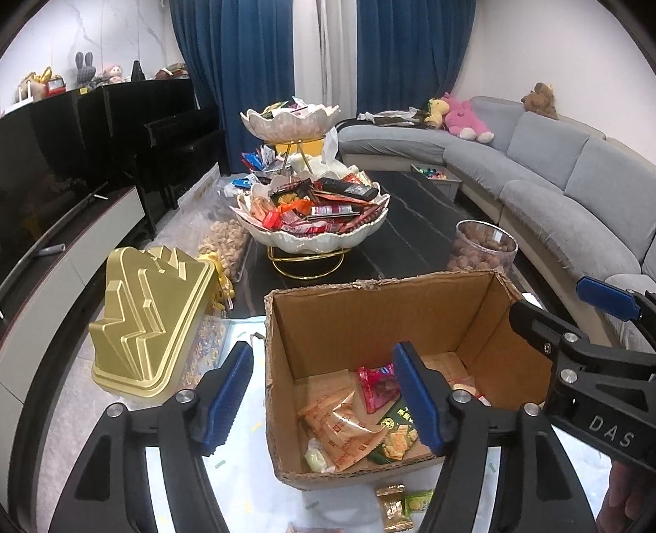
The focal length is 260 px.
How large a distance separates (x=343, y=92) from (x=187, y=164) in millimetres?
1548

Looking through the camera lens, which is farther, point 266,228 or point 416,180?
point 416,180

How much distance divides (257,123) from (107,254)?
1.168 meters

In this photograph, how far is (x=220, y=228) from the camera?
1.815ft

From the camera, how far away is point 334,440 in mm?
202

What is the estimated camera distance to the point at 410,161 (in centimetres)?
168.5

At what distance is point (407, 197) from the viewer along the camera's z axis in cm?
74.7

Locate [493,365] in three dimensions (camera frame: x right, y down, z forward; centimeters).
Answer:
(18.9, 11.1, 23.8)

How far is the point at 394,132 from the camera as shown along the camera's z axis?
64.28 inches

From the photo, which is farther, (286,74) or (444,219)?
(286,74)

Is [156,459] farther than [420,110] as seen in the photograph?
No

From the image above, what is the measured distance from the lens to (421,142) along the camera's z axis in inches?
63.03

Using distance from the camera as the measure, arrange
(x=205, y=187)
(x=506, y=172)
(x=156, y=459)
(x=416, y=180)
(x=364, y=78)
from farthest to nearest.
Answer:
(x=364, y=78) → (x=506, y=172) → (x=416, y=180) → (x=205, y=187) → (x=156, y=459)

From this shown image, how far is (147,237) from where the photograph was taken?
54.45 inches

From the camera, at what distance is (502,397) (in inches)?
8.41

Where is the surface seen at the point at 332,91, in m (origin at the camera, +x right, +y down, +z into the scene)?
(0.053, -1.642, 2.043)

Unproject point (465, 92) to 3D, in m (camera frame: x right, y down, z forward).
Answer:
(1.450, -1.856, 2.022)

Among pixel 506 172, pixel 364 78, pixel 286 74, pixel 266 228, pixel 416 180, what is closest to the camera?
pixel 266 228

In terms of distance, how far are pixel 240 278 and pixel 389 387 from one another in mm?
330

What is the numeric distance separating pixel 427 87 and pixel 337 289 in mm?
2708

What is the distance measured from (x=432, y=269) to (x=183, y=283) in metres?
0.422

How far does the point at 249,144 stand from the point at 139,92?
1.190m

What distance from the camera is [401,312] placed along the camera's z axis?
24.4 centimetres
